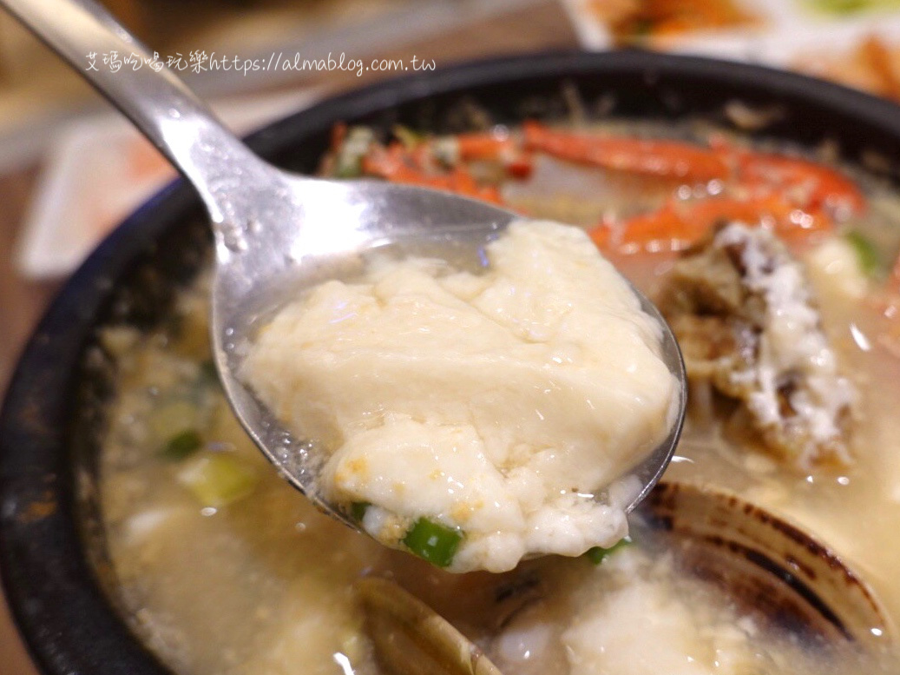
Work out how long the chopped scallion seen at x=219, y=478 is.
0.012 m.
